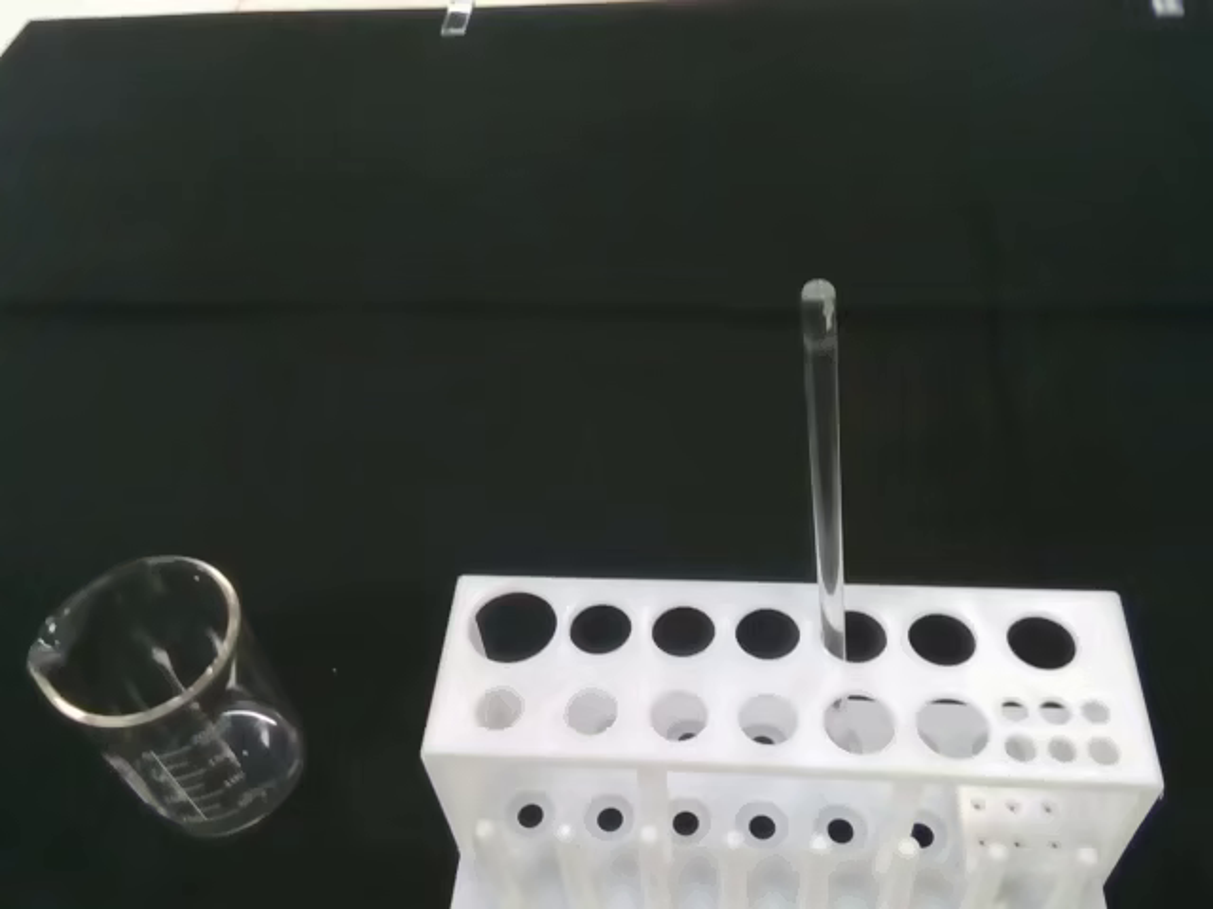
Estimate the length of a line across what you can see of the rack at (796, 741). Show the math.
True size ≈ 22.5 cm
Edges: (423, 741), (1153, 741)
Size in the image = 1153 - 423 = 730 px
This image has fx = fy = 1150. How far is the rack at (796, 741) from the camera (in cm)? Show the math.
Depth = focal length × true size / size in the image = 1150 × 22.5 / 730 = 35.4 cm
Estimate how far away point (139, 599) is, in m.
0.427
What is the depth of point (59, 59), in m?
0.866
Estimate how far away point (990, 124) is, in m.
0.732
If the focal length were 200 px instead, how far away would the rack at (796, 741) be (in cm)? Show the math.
Depth = focal length × true size / size in the image = 200 × 22.5 / 730 = 6.2 cm
